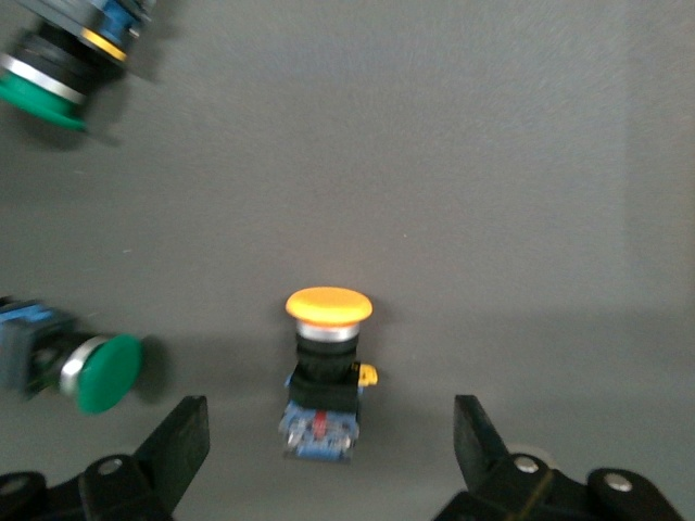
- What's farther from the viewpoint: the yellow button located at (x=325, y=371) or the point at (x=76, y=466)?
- the point at (x=76, y=466)
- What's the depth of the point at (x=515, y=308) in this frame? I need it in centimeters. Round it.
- 21 centimeters
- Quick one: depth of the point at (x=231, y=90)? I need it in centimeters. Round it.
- 20 centimeters
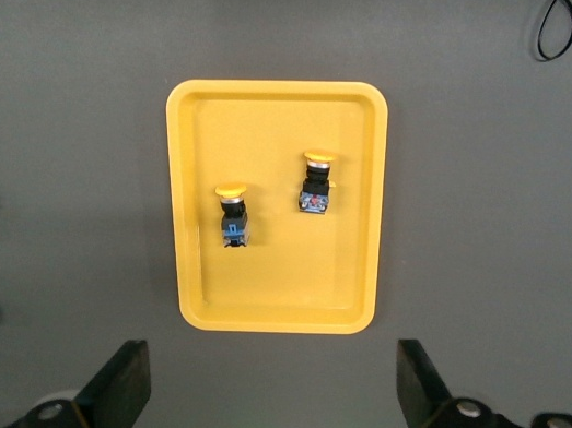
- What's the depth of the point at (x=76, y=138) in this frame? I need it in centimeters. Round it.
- 56 centimeters
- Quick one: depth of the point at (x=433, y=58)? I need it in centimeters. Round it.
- 50 centimeters
